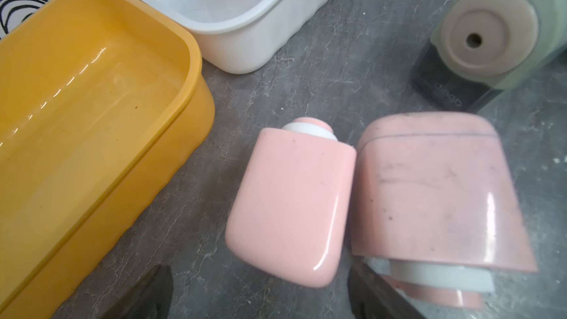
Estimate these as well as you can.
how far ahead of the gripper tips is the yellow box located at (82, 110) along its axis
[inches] 7.6 in.
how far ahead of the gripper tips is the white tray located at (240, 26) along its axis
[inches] 4.9 in.
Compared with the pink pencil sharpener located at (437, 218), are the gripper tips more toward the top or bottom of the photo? The gripper tips are closer to the bottom edge than the pink pencil sharpener located at (437, 218).
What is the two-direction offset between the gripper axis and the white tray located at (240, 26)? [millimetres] Aligning the claw with the white tray located at (240, 26) in gripper coordinates takes 14 mm left and 91 mm up.
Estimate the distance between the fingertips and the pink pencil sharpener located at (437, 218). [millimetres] The pink pencil sharpener located at (437, 218) is 75 mm away.
